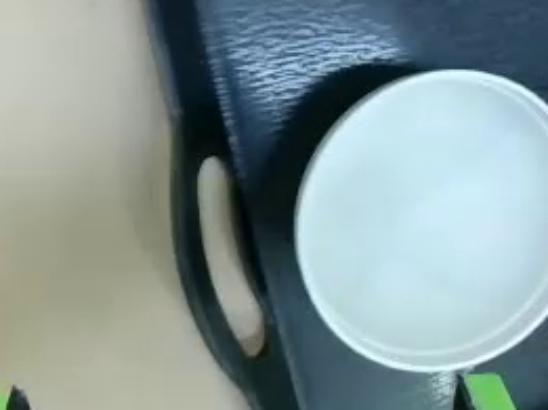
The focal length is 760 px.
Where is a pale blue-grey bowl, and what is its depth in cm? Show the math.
Pixel: (441, 217)
Edge pixels: (441, 70), (441, 371)
Span in pixels = 371 − 70 = 301 px
Physical span ≈ 11.2 cm
Depth = focal length × physical span ÷ span in pixels = 760 × 11.2 ÷ 301 = 28.3 cm
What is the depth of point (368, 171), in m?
0.28
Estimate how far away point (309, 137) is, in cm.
31.1
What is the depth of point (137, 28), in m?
0.29
